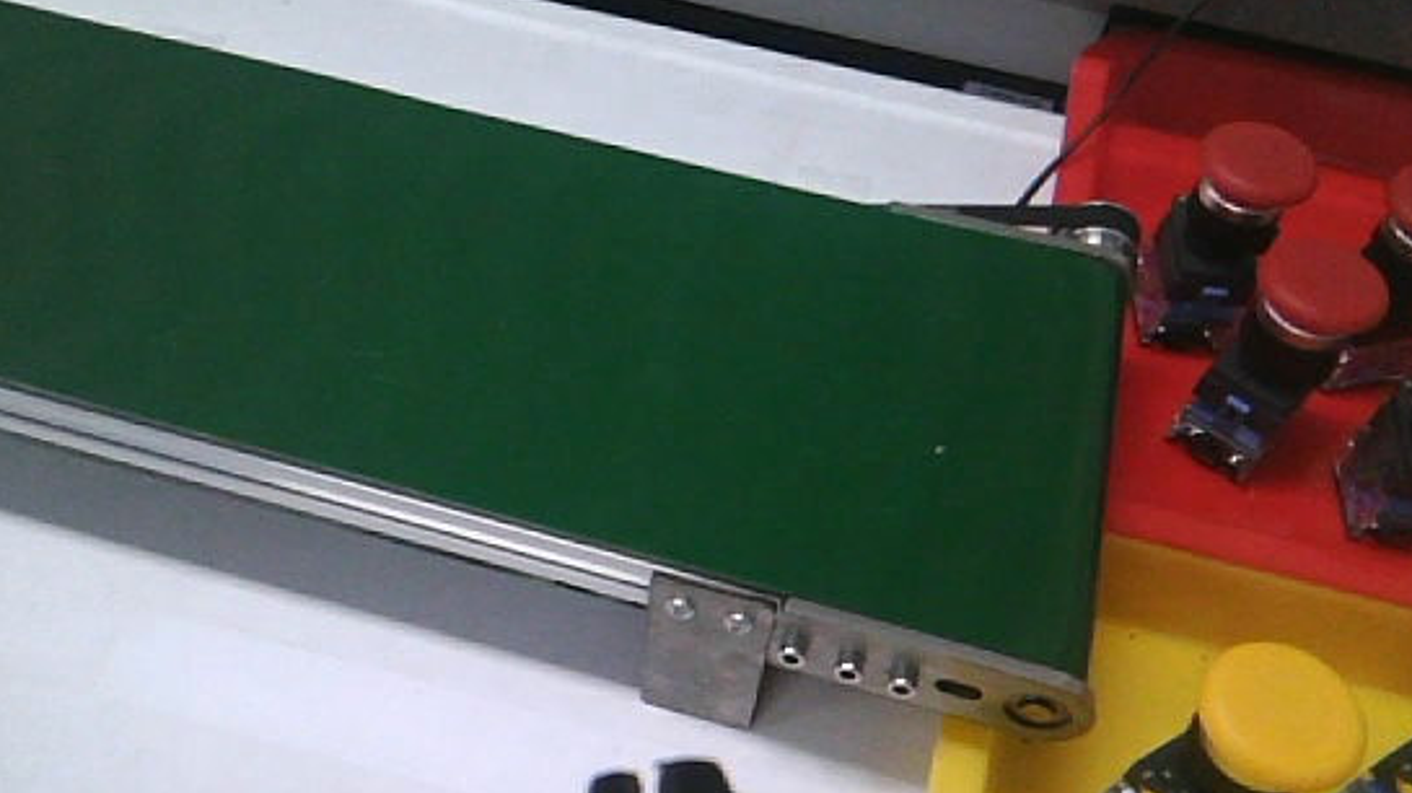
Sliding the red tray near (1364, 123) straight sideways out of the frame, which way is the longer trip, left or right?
Left

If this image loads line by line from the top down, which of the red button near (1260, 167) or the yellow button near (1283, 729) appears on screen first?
The red button

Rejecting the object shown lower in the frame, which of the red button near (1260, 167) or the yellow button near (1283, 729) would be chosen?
The red button

